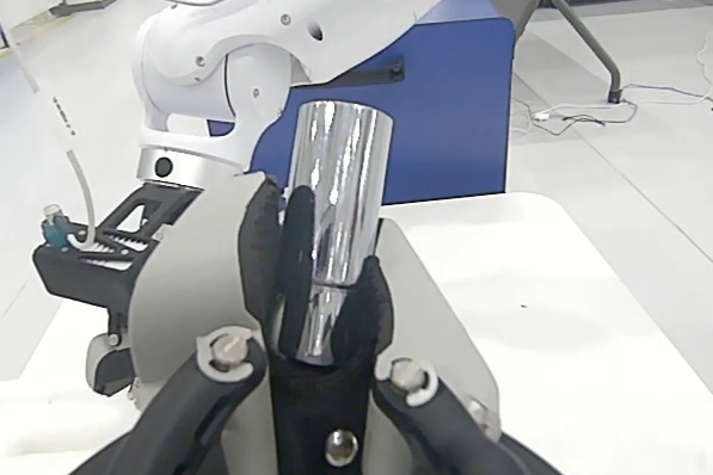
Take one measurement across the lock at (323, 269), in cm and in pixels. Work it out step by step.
Real size: about 5.7 cm
Opposite edges: (310, 361), (347, 103)
Size in pixels = sqrt((347 - 310)^2 + (361 - 103)^2) = 261 px
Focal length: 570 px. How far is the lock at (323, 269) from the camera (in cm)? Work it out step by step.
Depth = focal length * real size / size in pixels = 570 * 5.7 / 261 = 12.4 cm
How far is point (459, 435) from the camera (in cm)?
8.2
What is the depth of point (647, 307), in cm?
145.2
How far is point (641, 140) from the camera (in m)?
2.24
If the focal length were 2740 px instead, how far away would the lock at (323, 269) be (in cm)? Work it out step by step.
Depth = focal length * real size / size in pixels = 2740 * 5.7 / 261 = 59.8 cm
